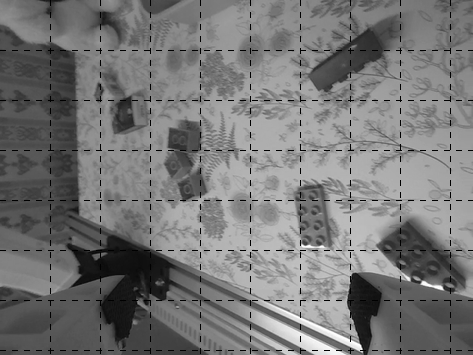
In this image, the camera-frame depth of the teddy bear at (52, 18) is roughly 45.5 cm.
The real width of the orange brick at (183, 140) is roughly 3.4 cm.
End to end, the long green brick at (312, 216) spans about 6.5 cm.
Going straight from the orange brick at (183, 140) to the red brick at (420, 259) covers 31.5 cm.
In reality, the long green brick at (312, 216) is 3.2 cm wide.
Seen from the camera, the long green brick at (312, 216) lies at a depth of 30.8 cm.
